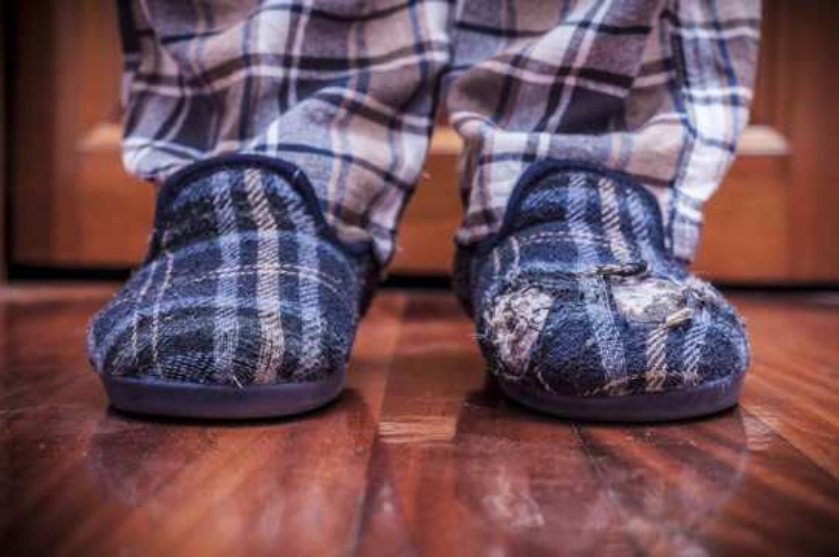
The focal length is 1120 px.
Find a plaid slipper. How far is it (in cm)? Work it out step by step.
Location: (598, 304)
Opposite edges: (502, 226), (722, 409)
Size in the image = √((722 − 502)² + (409 − 226)²) = 286 px
Physical size ≈ 11.5 cm
Depth = focal length × physical size ÷ size in the image = 1120 × 11.5 ÷ 286 = 45.0 cm
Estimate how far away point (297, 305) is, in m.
0.451
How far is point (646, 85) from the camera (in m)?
0.525
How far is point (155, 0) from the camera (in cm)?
52.4
